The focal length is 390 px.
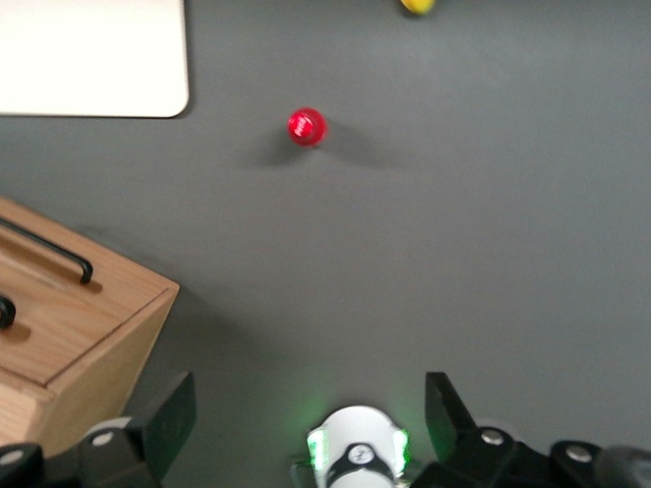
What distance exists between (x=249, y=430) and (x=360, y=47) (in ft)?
2.36

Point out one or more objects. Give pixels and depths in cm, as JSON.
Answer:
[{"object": "cabinet", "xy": [71, 325], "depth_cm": 47.5}]

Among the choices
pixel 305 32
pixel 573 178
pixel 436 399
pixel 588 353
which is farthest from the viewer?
pixel 588 353

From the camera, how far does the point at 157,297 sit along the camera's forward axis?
630mm

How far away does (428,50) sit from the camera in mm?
592

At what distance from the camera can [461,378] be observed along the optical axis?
0.73 metres

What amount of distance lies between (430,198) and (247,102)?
335 millimetres

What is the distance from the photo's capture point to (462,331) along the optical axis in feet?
2.33

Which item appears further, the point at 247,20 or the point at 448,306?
the point at 448,306

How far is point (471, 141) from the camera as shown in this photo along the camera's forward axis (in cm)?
62.3

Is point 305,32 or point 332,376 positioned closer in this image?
point 305,32

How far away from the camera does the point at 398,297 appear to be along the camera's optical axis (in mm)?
695

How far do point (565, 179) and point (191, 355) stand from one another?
0.72m

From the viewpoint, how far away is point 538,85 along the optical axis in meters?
0.60

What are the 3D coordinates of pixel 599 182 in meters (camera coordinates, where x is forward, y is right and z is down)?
(0.639, 0.443, -0.102)

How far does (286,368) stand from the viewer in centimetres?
73.2

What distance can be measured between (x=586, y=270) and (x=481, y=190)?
9.55 inches

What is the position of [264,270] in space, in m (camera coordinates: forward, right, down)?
(0.685, -0.114, 0.046)
